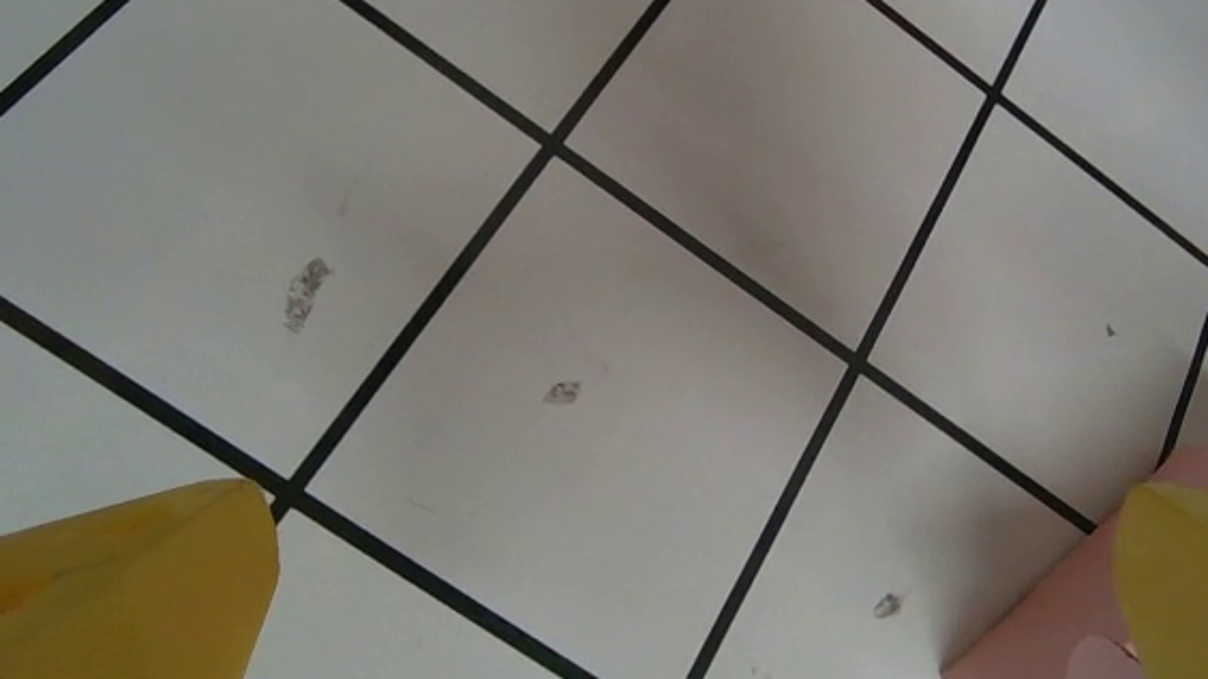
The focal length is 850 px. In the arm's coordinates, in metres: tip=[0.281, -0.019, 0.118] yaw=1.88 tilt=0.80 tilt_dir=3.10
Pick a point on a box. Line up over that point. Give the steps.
Box: at (1050, 652)
Where the gripper would land: (529, 492)
Error right in the image ≈ 0.120 m
Error up in the image ≈ -0.037 m
Image right, in the arm's axes = (cos(yaw), sin(yaw)) = (cos(1.88), sin(1.88)) = (-0.304, 0.953)
Image up, in the arm's axes = (-sin(yaw), cos(yaw)) = (-0.953, -0.304)
Move = error right × image right + error up × image up = 0.120 × (-0.304, 0.953) + (-0.037) × (-0.953, -0.304) = (-0.001, 0.126) m
New position = tip + move = (0.281, -0.019) + (-0.001, 0.126) = (0.280, 0.107) m
Length of the move = √((-0.001)² + 0.126²) = 0.126 m
Lined up to begin with (within 0.02 m)? 0.126 ≥ 0.02, so no
